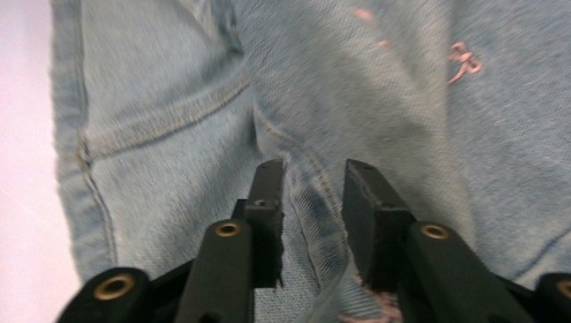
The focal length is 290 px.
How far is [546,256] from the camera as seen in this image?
0.292 ft

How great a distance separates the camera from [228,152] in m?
0.126

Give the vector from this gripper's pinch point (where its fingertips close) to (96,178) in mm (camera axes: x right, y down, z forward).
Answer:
(-88, 1, 10)

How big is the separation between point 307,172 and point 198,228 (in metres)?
0.045

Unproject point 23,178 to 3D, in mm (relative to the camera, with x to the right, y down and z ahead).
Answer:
(-129, 8, 144)

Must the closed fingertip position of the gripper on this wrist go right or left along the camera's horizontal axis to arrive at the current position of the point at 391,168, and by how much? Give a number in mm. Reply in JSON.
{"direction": "right", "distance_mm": 29}

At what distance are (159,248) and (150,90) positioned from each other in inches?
3.78

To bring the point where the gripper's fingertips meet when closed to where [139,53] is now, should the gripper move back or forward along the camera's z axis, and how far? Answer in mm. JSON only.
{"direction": "forward", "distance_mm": 61}

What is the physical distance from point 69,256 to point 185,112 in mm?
79

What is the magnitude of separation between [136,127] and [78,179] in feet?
0.107

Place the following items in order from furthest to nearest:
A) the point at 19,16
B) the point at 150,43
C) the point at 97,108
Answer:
the point at 19,16, the point at 150,43, the point at 97,108

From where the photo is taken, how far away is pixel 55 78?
17.1 centimetres

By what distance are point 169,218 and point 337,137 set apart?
6.9cm

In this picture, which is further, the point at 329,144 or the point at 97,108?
the point at 97,108

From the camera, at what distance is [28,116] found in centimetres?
16.2

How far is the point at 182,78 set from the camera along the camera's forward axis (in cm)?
16.1

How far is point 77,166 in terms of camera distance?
128mm

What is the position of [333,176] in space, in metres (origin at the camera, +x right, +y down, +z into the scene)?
(0.018, 0.006, 0.109)

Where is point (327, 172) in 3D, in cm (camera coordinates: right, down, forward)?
(1.6, 0.4, 11.0)

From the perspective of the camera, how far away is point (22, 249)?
127mm

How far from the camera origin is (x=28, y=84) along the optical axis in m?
0.173

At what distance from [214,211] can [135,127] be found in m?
0.062

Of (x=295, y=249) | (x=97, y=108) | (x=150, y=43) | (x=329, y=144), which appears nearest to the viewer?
(x=295, y=249)

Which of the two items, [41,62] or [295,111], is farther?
[41,62]

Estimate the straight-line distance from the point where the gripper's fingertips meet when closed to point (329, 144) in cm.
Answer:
1.6

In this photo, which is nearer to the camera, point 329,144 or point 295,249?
point 295,249

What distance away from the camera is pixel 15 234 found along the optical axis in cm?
13.0
